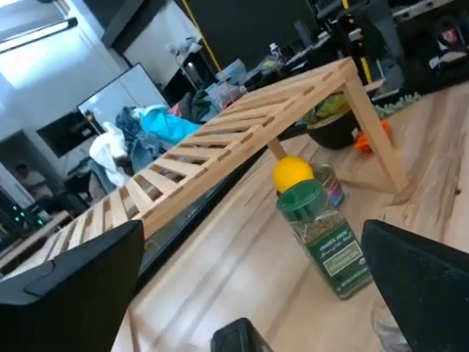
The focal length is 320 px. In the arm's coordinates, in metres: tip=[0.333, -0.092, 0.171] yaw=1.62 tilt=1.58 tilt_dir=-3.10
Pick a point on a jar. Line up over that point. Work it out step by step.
Jar: pixel (324, 235)
Spot straight below the gripper: below the image
Error right in the image ≈ 0.026 m
Error up in the image ≈ 0.140 m
Image right, in the arm's axes = (cos(yaw), sin(yaw)) = (cos(1.62), sin(1.62)) = (-0.049, 0.999)
Image up, in the arm's axes = (-sin(yaw), cos(yaw)) = (-0.999, -0.049)
Move = error right × image right + error up × image up = 0.026 × (-0.049, 0.999) + 0.140 × (-0.999, -0.049) = (-0.141, 0.019) m
Target = tip + move = (0.333, -0.092) + (-0.141, 0.019) = (0.192, -0.073) m
Length of the move = √((-0.141)² + 0.019²) = 0.142 m
Lined up to begin with (within 0.02 m)? 0.142 ≥ 0.02, so no
